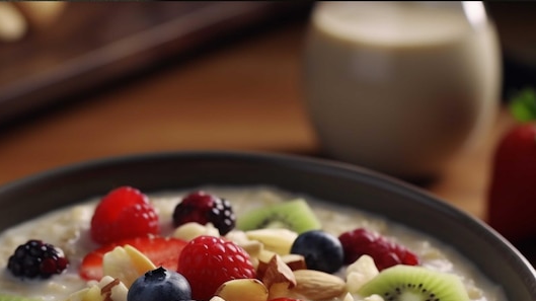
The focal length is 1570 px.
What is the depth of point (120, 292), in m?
0.512
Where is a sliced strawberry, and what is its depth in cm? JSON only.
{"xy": [141, 243], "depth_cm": 55.4}
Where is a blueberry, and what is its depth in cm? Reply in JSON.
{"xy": [156, 292], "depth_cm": 49.7}
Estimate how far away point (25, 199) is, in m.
0.588
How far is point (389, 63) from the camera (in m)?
0.727
